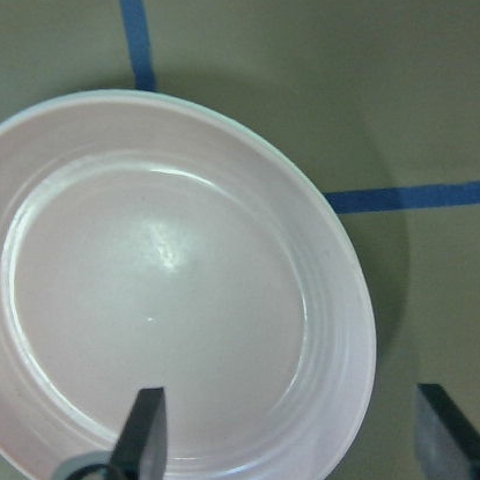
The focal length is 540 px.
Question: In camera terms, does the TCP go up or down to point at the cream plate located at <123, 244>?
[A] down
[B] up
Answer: B

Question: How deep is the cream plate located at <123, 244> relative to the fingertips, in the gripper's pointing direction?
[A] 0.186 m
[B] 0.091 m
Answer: B

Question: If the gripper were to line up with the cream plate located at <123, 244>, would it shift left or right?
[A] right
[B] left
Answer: B

